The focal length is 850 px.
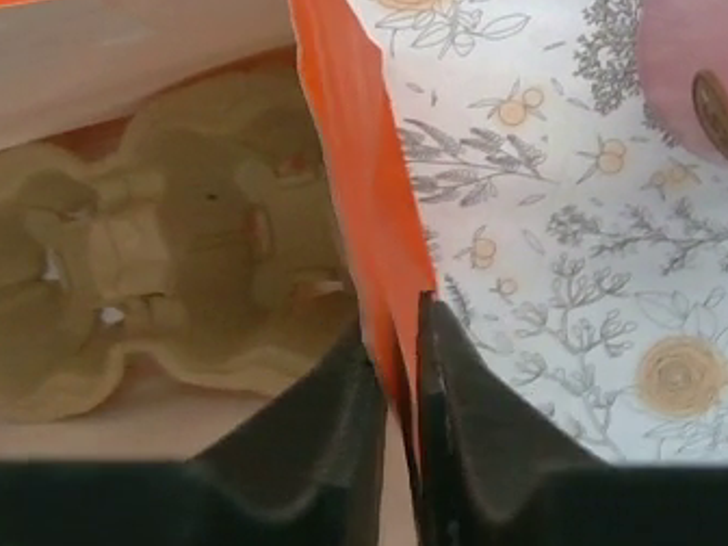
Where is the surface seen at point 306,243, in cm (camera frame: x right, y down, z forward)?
(-2.1, -1.1, 31.1)

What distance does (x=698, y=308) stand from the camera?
37.3 cm

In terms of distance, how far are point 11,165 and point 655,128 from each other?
0.257 m

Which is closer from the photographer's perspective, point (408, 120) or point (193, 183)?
point (193, 183)

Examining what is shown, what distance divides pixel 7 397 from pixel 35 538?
337 millimetres

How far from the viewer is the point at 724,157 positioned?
29.2 centimetres

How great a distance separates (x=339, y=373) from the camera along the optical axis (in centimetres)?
10.9

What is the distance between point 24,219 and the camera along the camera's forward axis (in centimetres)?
33.6

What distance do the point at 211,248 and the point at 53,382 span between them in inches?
3.70

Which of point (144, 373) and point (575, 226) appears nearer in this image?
point (144, 373)

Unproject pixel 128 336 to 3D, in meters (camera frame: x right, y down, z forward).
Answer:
(-0.087, 0.023, 0.323)

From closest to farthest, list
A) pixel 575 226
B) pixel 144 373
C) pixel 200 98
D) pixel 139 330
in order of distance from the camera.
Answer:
pixel 200 98 < pixel 139 330 < pixel 144 373 < pixel 575 226

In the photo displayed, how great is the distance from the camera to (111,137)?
1.004 feet

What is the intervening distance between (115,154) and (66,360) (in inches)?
3.95

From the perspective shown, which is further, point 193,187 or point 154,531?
point 193,187

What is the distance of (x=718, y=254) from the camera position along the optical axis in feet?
1.203

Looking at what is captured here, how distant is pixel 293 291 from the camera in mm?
315

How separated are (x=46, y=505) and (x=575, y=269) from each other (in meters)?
0.354

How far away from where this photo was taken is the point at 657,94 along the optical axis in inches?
12.92

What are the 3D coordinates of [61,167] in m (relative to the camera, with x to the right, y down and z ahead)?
(-0.107, -0.038, 0.307)

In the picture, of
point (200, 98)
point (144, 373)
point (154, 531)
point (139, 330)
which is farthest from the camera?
point (144, 373)

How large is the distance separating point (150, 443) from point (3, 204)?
106mm

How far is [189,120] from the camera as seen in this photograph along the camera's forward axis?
288 mm
